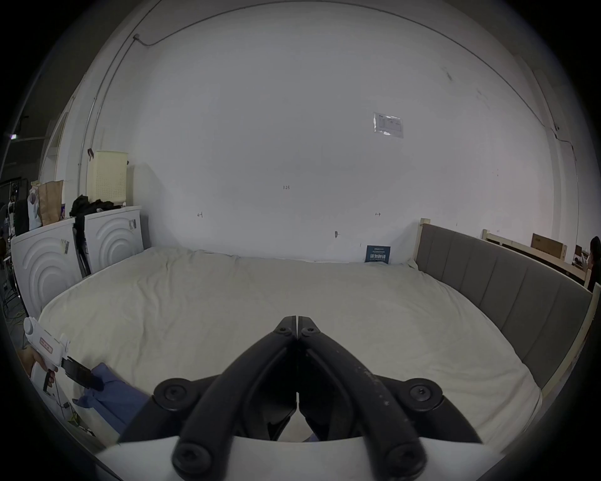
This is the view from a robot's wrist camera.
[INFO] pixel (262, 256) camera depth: 47.5 inches
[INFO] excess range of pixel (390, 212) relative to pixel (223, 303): 19.8 inches
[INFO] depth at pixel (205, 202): 45.3 inches
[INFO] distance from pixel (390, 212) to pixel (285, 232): 28.5 inches
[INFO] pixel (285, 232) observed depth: 45.8 inches
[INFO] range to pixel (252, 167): 42.6 inches
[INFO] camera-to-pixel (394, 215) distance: 43.2 inches
